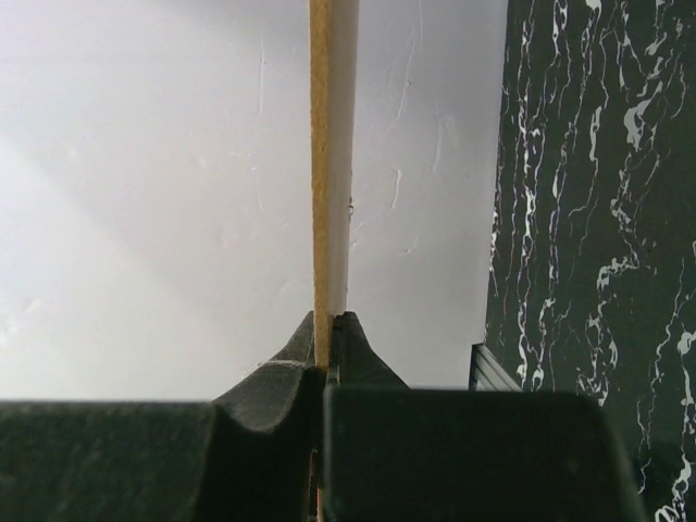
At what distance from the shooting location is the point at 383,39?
0.619 metres

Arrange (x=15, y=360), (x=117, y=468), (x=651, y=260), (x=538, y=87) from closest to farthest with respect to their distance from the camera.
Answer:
(x=117, y=468) → (x=651, y=260) → (x=538, y=87) → (x=15, y=360)

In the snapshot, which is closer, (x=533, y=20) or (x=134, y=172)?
(x=533, y=20)

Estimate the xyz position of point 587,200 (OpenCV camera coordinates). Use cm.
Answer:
(24.9, -6.3, 48.5)

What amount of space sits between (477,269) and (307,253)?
269 mm

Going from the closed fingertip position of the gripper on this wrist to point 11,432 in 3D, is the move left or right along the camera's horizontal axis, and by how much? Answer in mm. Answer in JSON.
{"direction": "left", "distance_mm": 17}

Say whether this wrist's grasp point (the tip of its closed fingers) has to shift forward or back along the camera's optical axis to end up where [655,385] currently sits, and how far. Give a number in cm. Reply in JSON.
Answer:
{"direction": "forward", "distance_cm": 26.1}

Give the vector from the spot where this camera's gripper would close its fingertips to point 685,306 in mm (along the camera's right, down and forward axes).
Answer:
(278, 17, 224)

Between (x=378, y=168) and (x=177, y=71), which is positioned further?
(x=378, y=168)

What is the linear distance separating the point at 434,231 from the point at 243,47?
36.4 cm

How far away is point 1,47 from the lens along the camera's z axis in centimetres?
55.9

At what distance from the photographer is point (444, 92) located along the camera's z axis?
651 millimetres

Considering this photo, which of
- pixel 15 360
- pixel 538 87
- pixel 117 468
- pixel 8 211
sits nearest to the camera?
pixel 117 468

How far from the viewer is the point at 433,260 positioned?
2.374 feet

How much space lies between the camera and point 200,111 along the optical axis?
0.611 meters

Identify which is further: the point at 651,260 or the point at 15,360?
the point at 15,360

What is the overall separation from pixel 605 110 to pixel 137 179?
1.826 ft

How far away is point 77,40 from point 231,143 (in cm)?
21.0

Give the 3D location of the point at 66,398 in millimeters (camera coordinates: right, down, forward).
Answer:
(-422, 206, 705)

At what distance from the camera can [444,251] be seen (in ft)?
2.368

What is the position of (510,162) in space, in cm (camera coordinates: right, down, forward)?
(22.0, -13.3, 63.4)

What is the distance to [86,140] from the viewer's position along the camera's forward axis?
602 mm

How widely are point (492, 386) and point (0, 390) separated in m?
0.741

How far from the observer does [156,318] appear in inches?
27.03

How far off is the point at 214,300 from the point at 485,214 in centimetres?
42.4

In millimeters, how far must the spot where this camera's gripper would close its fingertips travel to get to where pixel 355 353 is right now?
46

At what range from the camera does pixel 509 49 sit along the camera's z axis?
2.025ft
